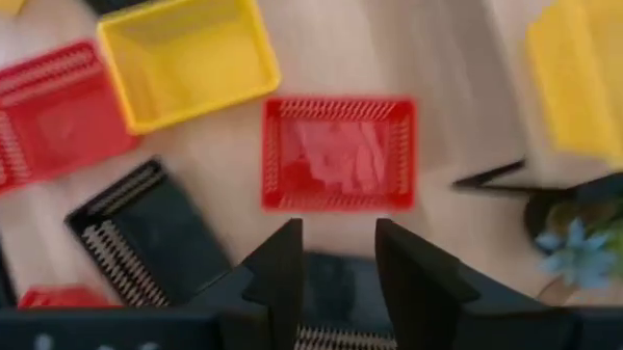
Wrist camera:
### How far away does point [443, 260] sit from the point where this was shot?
7.5 centimeters.

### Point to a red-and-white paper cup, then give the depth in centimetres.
Not in the image.

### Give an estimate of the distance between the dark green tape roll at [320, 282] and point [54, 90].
Can't see any dark green tape roll.

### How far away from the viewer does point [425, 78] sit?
38.7 centimeters.

